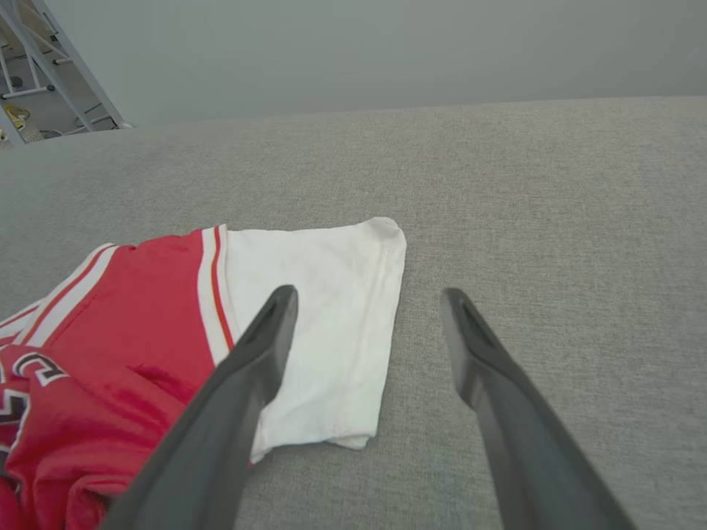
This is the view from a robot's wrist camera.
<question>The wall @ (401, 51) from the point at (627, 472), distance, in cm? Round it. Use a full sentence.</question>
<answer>The vector from the wall @ (401, 51) to the point at (627, 472) has a length of 54 cm.</answer>
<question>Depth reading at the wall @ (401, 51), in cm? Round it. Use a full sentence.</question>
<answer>The range from the camera to the wall @ (401, 51) is 51 cm.</answer>
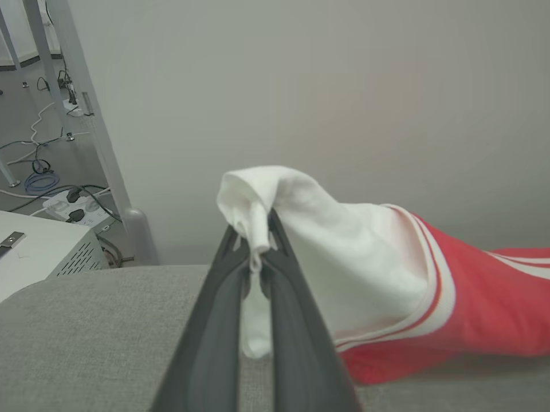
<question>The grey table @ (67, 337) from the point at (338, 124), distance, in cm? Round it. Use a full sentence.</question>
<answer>The vector from the grey table @ (67, 337) to the point at (338, 124) has a length of 38 cm.</answer>
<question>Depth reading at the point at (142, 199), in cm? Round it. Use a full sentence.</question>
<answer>The range from the camera to the point at (142, 199) is 47 cm.</answer>
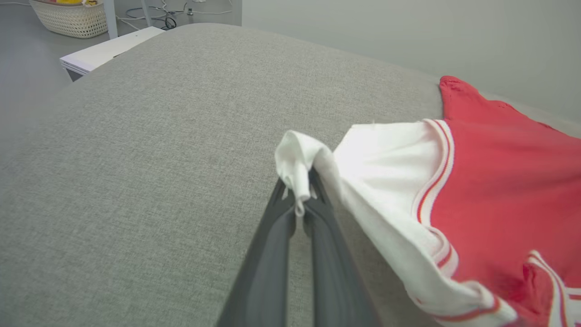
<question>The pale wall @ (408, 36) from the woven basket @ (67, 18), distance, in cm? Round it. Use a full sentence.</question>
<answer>The vector from the pale wall @ (408, 36) to the woven basket @ (67, 18) has a length of 132 cm.</answer>
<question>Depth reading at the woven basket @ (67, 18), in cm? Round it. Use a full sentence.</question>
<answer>The range from the camera to the woven basket @ (67, 18) is 89 cm.</answer>
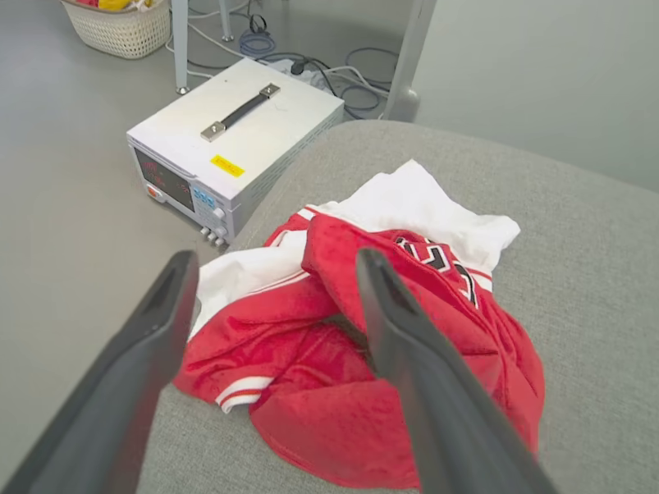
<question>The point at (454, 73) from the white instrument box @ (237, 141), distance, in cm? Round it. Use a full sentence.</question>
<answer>The vector from the point at (454, 73) to the white instrument box @ (237, 141) has a length of 36 cm.</answer>
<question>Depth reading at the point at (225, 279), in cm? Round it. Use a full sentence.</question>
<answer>The range from the camera to the point at (225, 279) is 28 cm.</answer>
